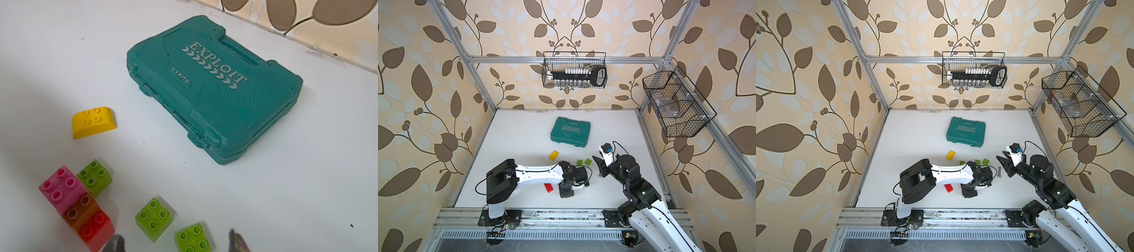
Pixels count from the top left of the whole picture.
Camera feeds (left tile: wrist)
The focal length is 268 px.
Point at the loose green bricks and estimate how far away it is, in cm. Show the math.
Pixel: (154, 217)
Edges: (143, 208), (165, 229)
Size in pixels = √((165 − 143)² + (229 − 208)²) = 30 px
Actual size ≈ 3.4 cm
Distance = focal length × actual size ÷ size in pixels = 268 × 3.4 ÷ 30 = 30.4 cm
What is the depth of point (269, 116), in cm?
38.2
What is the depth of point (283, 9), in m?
0.597
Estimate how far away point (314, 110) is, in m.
0.454
